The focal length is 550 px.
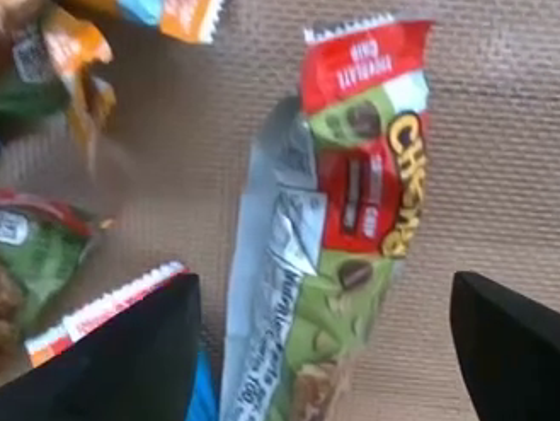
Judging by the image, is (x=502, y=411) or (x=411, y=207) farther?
(x=411, y=207)

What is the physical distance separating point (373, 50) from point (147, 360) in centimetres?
7.2

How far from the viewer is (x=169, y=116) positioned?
0.131 meters

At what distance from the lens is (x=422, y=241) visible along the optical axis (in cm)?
13.7

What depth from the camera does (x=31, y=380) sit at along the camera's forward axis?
65mm

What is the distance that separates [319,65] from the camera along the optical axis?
10.4cm

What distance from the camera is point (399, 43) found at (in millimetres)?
112

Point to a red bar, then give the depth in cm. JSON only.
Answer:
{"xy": [342, 275], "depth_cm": 11.9}

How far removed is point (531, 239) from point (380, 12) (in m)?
0.066

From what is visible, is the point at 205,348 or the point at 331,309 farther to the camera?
the point at 205,348

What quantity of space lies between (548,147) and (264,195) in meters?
0.066

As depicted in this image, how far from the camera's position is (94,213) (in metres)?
0.133

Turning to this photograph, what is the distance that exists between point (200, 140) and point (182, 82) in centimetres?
1.4

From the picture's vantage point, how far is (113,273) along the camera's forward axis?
14.7 centimetres

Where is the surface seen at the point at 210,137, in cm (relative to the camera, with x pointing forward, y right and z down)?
(13.2, -1.7, -1.8)

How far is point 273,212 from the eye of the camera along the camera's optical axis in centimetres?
11.9

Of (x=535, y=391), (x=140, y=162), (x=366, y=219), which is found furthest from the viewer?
(x=140, y=162)

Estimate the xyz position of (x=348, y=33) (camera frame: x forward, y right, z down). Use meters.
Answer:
(0.107, 0.013, -0.034)
